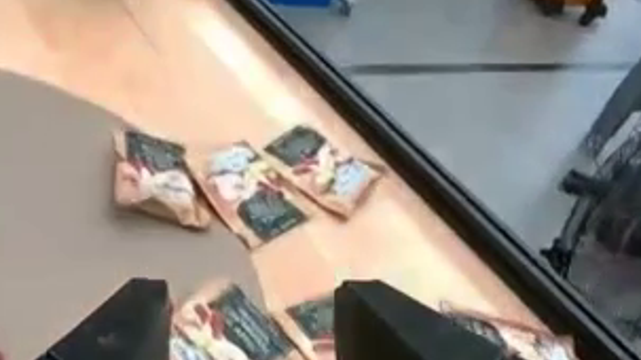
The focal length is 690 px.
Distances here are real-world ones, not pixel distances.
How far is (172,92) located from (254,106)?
2.56 inches

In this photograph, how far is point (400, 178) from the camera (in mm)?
515

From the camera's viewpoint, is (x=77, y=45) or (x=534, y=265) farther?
(x=77, y=45)

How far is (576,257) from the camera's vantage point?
1.666 metres

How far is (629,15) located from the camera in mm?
4311

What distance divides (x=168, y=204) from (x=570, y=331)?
0.806ft

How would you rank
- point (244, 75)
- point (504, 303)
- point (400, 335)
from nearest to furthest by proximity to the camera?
point (400, 335) < point (504, 303) < point (244, 75)

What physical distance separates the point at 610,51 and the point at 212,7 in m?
3.428

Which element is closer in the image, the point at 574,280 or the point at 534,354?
the point at 534,354

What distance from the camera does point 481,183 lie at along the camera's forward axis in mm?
2218

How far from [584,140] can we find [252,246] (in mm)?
2526

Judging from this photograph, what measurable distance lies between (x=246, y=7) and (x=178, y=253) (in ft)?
1.129

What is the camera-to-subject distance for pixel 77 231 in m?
0.353

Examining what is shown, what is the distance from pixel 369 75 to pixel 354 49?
20.1 cm

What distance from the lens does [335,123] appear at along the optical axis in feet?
1.792

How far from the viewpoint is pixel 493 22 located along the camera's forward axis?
3493 millimetres

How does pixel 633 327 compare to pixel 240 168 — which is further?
pixel 633 327

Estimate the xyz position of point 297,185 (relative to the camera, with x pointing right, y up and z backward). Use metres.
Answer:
(-0.017, -0.003, -0.454)

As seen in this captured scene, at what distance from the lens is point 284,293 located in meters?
0.380

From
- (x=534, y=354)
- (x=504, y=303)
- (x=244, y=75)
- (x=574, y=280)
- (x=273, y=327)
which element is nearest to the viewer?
(x=273, y=327)

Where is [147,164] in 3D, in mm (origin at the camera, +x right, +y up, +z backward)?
(-106, 10, -408)

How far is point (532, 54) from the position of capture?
130.04 inches

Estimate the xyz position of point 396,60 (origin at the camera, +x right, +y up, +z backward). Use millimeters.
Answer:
(277, 461, -2741)
